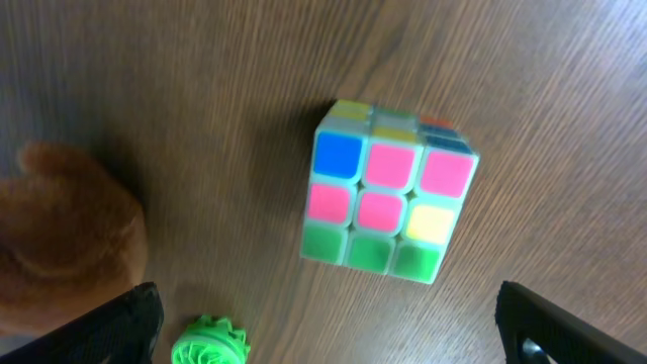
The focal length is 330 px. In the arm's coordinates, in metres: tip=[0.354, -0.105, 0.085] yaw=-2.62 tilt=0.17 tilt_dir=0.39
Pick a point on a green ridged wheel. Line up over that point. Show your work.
Green ridged wheel: at (212, 344)
Spot straight below the gripper: (336, 232)
Gap right in the picture ≈ -0.086 m
Gap up in the picture ≈ -0.118 m
Picture right, in the arm's axes = (cos(yaw), sin(yaw)) = (cos(-2.62), sin(-2.62)) = (-0.867, -0.498)
Picture up, in the arm's axes = (-sin(yaw), cos(yaw)) = (0.498, -0.867)
Move = gap right * picture right + gap up * picture up = -0.086 * (-0.867, -0.498) + (-0.118) * (0.498, -0.867) = (0.016, 0.145) m
Goal = tip + move = (0.354, -0.105) + (0.016, 0.145) = (0.370, 0.040) m
Distance to move = sqrt(0.016^2 + 0.145^2) = 0.146 m
Already lined up (within 0.02 m)? 0.146 >= 0.02, so no
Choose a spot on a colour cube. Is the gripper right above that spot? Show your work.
Colour cube: at (394, 160)
Spot straight below the gripper: (336, 232)
Gap right in the picture ≈ 0.020 m
Gap up in the picture ≈ 0.031 m
Picture right, in the arm's axes = (cos(yaw), sin(yaw)) = (cos(-2.62), sin(-2.62)) = (-0.867, -0.498)
Picture up, in the arm's axes = (-sin(yaw), cos(yaw)) = (0.498, -0.867)
Move = gap right * picture right + gap up * picture up = 0.020 * (-0.867, -0.498) + 0.031 * (0.498, -0.867) = (-0.002, -0.037) m
Goal = tip + move = (0.354, -0.105) + (-0.002, -0.037) = (0.352, -0.142) m
Distance to move = sqrt((-0.002)^2 + (-0.037)^2) = 0.037 m
Lined up (within 0.02 m)? 0.037 >= 0.02, so no
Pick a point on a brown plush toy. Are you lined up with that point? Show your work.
Brown plush toy: at (73, 231)
Spot straight below the gripper: (336, 232)
Gap right in the picture ≈ -0.129 m
Gap up in the picture ≈ -0.015 m
Picture right, in the arm's axes = (cos(yaw), sin(yaw)) = (cos(-2.62), sin(-2.62)) = (-0.867, -0.498)
Picture up, in the arm's axes = (-sin(yaw), cos(yaw)) = (0.498, -0.867)
Move = gap right * picture right + gap up * picture up = -0.129 * (-0.867, -0.498) + (-0.015) * (0.498, -0.867) = (0.104, 0.077) m
Goal = tip + move = (0.354, -0.105) + (0.104, 0.077) = (0.458, -0.028) m
Distance to move = sqrt(0.104^2 + 0.077^2) = 0.129 m
Lined up (within 0.02 m)? 0.129 >= 0.02, so no
